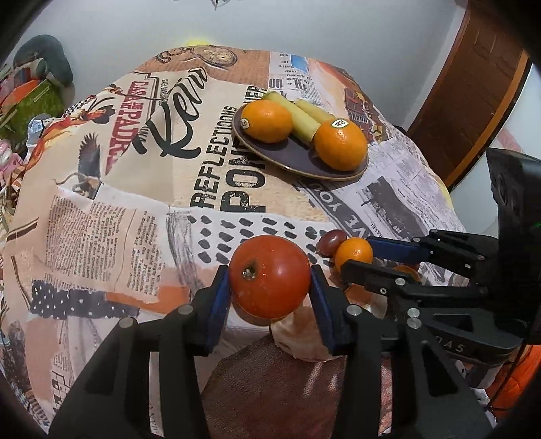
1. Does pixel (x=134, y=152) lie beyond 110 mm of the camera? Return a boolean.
True
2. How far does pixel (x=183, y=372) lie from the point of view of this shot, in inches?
The camera is 1.8 in from pixel (x=183, y=372).
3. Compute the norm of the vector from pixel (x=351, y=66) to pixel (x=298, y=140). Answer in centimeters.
149.0 cm
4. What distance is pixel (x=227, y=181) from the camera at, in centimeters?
Its depth is about 20.4 cm.
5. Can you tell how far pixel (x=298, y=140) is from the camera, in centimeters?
Depth: 26.8 cm.
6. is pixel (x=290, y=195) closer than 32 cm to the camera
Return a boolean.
True
